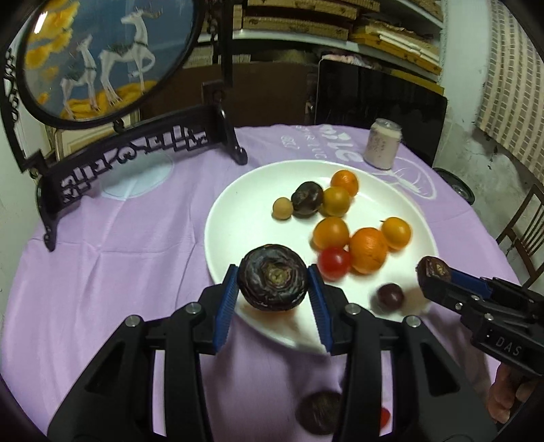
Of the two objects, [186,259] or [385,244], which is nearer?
[385,244]

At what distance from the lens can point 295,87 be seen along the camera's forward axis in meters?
0.88

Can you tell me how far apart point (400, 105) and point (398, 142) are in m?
0.86

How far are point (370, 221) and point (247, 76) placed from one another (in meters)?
0.91

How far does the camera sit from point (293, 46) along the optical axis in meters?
0.81

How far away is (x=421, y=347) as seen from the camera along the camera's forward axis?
0.168 ft

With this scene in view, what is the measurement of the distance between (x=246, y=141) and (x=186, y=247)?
270mm

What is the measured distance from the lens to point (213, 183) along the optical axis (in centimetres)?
30.7

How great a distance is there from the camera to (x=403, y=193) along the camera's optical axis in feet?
1.01

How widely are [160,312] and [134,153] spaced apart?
0.27 m

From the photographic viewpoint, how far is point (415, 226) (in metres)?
0.22

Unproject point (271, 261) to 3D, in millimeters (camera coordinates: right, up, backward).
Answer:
(0, -26, -113)

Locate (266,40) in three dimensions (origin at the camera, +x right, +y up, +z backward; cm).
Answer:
(-2.6, 86.8, -77.0)

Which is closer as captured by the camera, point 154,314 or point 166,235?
point 154,314

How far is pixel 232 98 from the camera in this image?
34.54 inches

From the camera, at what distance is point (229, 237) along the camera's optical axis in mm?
210
